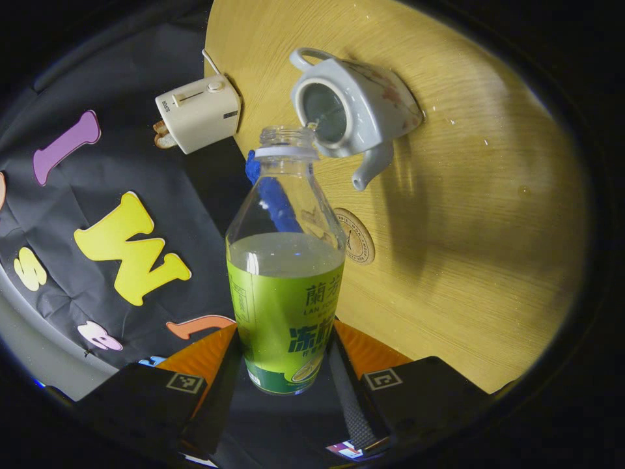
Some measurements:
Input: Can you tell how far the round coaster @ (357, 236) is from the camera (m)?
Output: Around 0.335 metres
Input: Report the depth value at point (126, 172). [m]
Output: Around 0.363 metres
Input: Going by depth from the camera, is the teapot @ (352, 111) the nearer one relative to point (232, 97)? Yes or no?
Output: Yes
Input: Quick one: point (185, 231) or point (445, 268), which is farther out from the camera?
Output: Point (185, 231)
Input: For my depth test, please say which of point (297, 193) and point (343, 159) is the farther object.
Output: Point (343, 159)
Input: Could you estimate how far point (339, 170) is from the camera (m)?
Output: Around 0.274 metres
